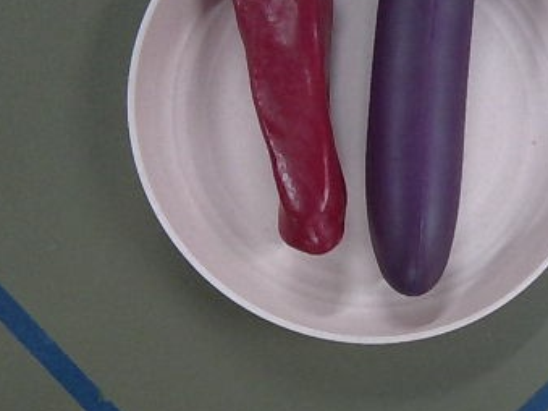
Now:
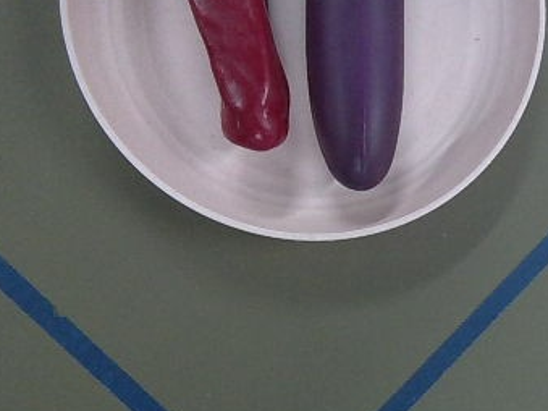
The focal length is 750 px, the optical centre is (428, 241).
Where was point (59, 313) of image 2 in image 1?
[105, 397]
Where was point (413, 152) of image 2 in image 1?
[464, 253]
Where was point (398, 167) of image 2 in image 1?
[449, 269]
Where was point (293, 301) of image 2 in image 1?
[336, 396]
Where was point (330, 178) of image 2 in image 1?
[381, 279]
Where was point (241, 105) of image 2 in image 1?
[299, 210]
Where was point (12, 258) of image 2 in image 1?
[62, 341]
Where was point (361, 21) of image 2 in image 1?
[422, 132]
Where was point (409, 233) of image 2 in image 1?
[455, 333]
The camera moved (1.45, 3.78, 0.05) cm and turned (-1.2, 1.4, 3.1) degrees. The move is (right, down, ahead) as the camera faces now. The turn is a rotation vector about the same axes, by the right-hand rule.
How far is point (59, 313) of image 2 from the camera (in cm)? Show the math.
In image 1: (105, 397)
Lens distortion: small
With the camera's turn undone = (105, 397) rotated by (1.2, -1.4, -3.1) degrees = (93, 400)
Shift in y = 400 - 313 = 87 px
Pixels from centre = 400 - 241 = 159 px
Depth = (focal length × move down - pixels from centre × move ahead) / shift = (750 × 3.78 - 159 × 0.05) / 87 = (2835 - 7.95) / 87 = 2827.05 / 87 = 32.5 cm
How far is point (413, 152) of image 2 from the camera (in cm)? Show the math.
In image 1: (464, 253)
Lens distortion: small
With the camera's turn undone = (464, 253) rotated by (1.2, -1.4, -3.1) degrees = (446, 236)
Shift in y = 236 - 152 = 84 px
Pixels from centre = 236 - 241 = -5 px
Depth = (focal length × move down - pixels from centre × move ahead) / shift = (750 × 3.78 - (-5) × 0.05) / 84 = (2835 - (-0.25)) / 84 = 2835.25 / 84 = 33.8 cm
